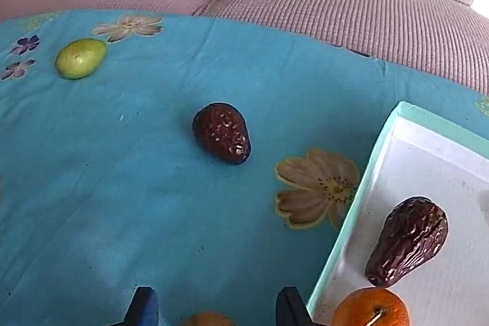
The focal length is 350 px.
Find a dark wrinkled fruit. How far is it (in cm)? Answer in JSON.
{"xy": [222, 133], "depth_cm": 21.5}
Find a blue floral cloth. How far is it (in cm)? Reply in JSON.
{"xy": [79, 180], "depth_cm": 21.9}
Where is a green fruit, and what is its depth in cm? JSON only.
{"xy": [80, 58], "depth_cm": 29.2}
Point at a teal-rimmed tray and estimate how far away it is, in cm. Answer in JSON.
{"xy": [385, 138], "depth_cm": 20.2}
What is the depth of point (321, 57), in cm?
30.7
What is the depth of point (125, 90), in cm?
28.4
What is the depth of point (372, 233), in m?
0.184
